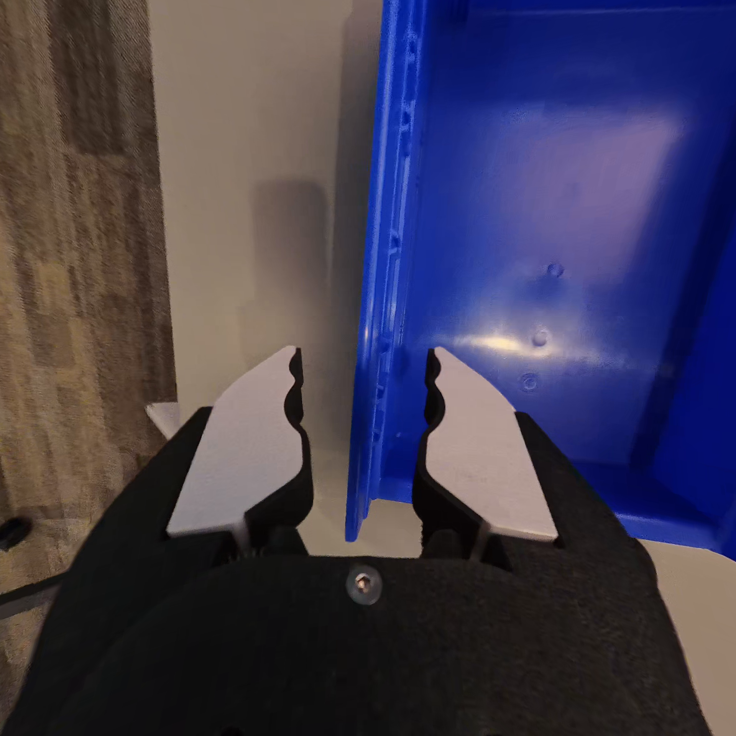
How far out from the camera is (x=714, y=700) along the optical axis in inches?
10.12

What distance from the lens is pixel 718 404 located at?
0.585 feet

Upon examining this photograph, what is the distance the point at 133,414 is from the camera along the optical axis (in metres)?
1.13

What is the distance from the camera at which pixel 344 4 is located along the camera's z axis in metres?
0.18

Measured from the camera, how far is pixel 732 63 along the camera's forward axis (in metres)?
0.16

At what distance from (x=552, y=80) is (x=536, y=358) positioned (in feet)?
0.53

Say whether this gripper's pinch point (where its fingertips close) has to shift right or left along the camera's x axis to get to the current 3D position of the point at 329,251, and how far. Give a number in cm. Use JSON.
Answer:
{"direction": "left", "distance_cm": 2.6}

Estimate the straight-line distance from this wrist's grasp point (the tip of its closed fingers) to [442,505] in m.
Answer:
0.09

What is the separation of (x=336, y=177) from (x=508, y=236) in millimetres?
116

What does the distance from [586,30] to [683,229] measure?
12.3 centimetres

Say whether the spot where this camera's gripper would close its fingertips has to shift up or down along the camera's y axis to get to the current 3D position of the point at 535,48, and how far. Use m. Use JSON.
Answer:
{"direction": "up", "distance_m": 0.170}

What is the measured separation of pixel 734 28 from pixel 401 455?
0.29m

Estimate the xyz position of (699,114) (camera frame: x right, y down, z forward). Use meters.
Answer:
(0.181, -0.139, 0.169)

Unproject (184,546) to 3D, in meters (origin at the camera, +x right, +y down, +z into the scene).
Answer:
(-0.034, 0.033, 0.058)

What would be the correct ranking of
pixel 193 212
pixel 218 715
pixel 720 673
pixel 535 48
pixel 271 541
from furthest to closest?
1. pixel 720 673
2. pixel 193 212
3. pixel 535 48
4. pixel 271 541
5. pixel 218 715

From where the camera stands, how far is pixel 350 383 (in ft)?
0.76

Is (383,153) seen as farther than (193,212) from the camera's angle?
No

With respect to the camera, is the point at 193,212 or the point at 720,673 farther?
the point at 720,673

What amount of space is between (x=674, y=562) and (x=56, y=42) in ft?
5.44

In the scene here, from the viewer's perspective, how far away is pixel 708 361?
0.611 ft

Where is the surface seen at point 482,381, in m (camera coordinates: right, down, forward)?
(0.039, 0.005, 0.105)

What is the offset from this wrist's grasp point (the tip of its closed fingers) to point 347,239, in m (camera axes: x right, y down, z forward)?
(-0.013, -0.079, 0.063)

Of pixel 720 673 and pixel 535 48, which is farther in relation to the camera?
pixel 720 673

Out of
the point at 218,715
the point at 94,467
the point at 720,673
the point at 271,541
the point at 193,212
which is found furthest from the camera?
the point at 94,467

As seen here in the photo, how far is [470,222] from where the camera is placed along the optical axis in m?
0.20

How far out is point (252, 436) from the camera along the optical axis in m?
0.08

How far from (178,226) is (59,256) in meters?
1.22
